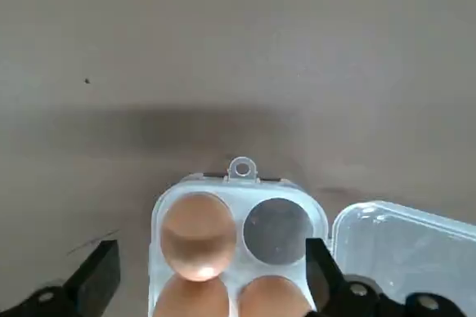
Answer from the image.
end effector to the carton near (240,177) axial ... 3 centimetres
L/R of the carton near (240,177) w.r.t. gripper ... right
